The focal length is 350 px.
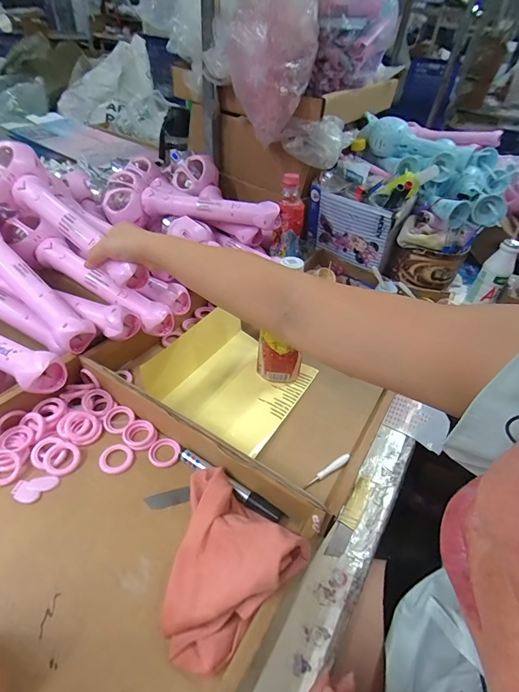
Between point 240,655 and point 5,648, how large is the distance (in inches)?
7.72

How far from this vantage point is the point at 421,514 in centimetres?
110.6

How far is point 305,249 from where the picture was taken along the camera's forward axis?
2.535 ft

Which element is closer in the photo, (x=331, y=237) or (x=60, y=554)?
(x=60, y=554)

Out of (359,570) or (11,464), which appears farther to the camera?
(11,464)

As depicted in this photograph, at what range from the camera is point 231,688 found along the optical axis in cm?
24.6

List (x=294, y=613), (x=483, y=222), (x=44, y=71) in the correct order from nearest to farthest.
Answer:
(x=294, y=613)
(x=483, y=222)
(x=44, y=71)

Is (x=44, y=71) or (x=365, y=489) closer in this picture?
(x=365, y=489)

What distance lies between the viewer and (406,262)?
716 millimetres

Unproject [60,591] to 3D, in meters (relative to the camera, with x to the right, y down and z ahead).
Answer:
(-0.180, 0.221, 0.319)

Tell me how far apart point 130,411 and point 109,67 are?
1.71 metres

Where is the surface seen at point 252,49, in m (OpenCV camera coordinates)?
(-0.011, -0.456, 0.544)

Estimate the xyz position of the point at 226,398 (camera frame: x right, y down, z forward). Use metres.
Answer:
(-0.047, 0.074, 0.496)

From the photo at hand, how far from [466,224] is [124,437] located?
2.336ft

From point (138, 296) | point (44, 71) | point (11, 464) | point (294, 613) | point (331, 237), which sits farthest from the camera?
point (44, 71)

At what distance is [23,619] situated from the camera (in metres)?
0.30

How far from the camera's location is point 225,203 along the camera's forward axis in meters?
0.65

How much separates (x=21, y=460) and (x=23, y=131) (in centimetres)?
113.9

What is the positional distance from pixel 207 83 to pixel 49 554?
2.562 ft

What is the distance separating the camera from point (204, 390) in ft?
1.66

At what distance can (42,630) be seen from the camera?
0.30 m

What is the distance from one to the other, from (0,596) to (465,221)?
0.86 metres

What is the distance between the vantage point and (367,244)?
2.338 feet
